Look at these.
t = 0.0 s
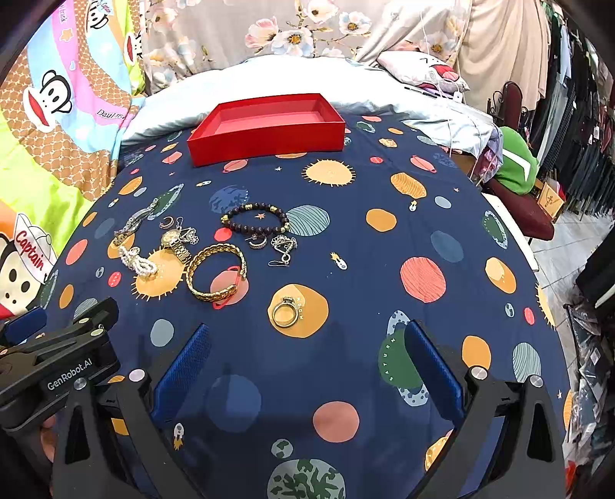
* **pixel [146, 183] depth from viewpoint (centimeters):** 32
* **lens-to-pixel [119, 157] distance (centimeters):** 45
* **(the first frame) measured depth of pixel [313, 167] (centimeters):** 31
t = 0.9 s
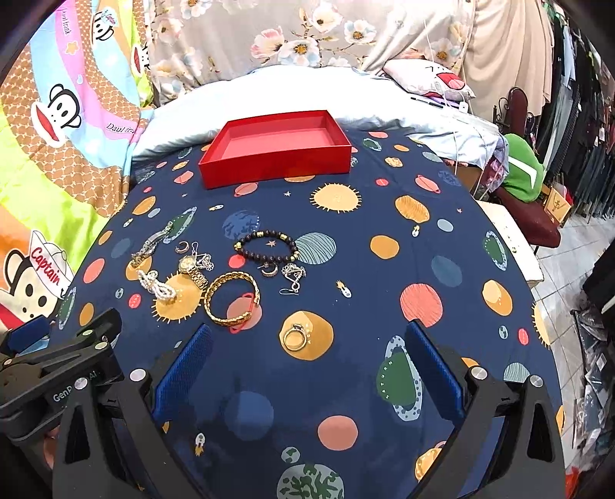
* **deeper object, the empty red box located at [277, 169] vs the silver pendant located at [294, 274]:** empty red box
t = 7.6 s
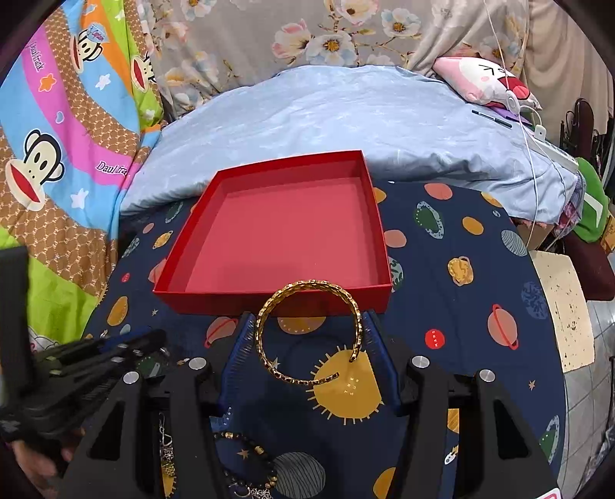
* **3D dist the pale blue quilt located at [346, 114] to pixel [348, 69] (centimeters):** 55
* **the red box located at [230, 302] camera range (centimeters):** 21
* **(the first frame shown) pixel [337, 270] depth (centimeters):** 21
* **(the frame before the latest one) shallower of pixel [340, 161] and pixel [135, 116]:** pixel [340, 161]
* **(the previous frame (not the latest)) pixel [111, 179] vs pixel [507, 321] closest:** pixel [507, 321]
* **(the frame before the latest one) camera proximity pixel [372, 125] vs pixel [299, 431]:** pixel [299, 431]
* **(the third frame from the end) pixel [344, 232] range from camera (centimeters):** 23
